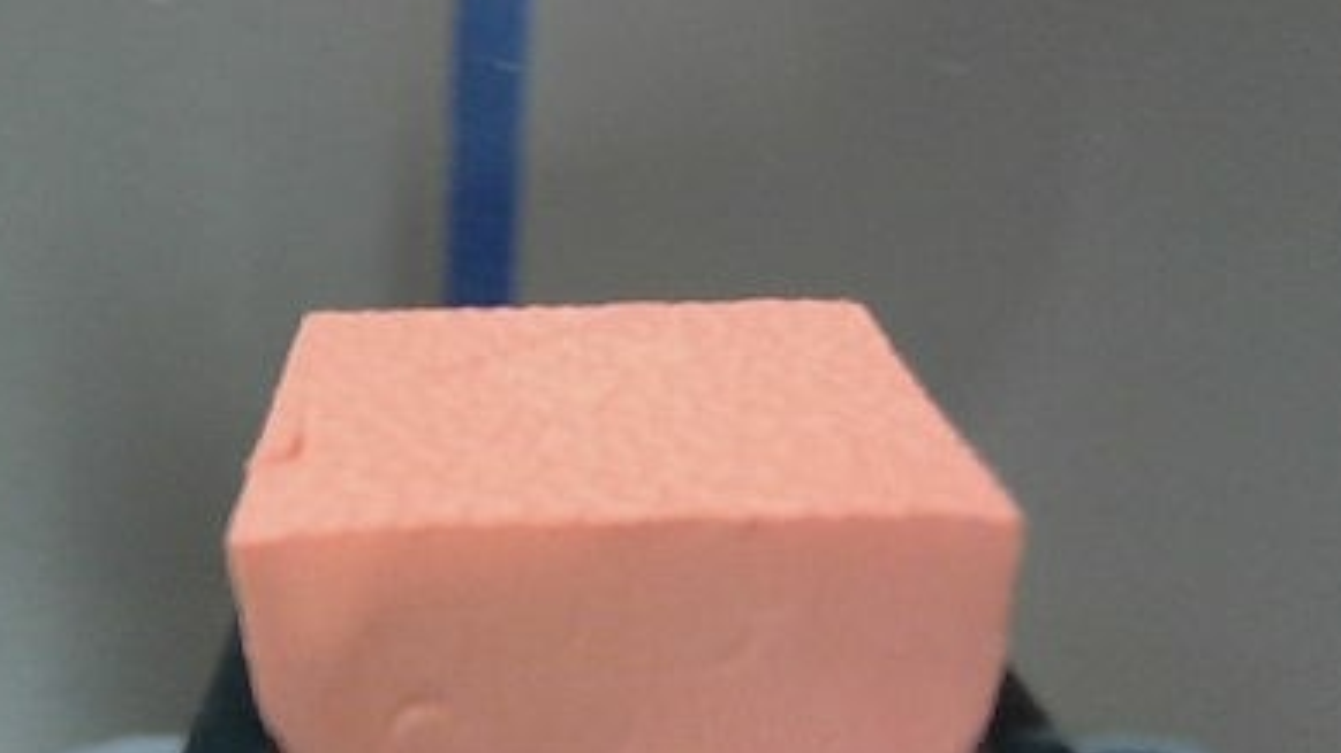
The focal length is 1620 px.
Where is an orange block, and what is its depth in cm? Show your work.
Location: (627, 599)
Opposite edges: (260, 701), (990, 701)
Span in the image = 990 − 260 = 730 px
Real span ≈ 5.6 cm
Distance = focal length × real span / span in the image = 1620 × 5.6 / 730 = 12.4 cm
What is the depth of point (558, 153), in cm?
20.7
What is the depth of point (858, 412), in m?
0.14
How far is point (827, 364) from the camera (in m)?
0.15
